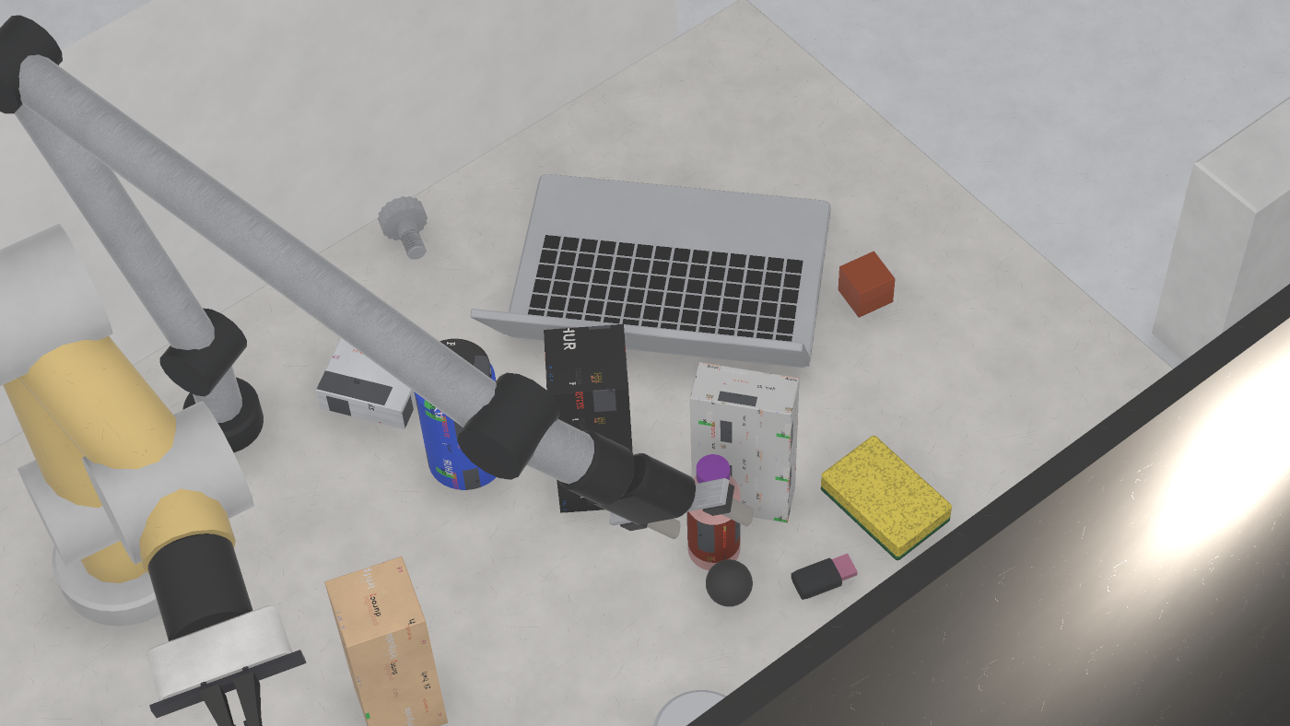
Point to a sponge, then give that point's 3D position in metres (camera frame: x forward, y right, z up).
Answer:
(885,497), at (2.159, 0.223, -0.125)

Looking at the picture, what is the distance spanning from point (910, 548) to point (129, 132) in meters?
0.80

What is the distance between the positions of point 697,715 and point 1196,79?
1943 millimetres

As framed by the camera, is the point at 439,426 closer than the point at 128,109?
Yes

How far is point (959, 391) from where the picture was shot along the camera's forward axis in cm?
225.8

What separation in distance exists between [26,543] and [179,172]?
505 mm

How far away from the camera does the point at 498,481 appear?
2.21 meters

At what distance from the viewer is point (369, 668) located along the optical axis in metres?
1.94

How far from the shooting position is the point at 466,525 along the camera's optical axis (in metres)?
2.19

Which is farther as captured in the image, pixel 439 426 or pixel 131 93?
pixel 131 93

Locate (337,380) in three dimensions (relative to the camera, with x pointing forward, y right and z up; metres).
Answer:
(2.249, -0.296, -0.016)

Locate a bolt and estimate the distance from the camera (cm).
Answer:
[404,224], 235.8 cm

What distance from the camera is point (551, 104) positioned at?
2.72m

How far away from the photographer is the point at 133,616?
2121 mm

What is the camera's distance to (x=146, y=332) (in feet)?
8.24

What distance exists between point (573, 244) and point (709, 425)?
36.3 cm

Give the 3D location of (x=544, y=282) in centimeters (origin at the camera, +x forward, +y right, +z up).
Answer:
(233.5, -10.1, 8.1)

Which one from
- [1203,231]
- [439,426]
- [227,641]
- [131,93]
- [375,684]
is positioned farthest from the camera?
[1203,231]

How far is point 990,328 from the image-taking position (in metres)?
2.30
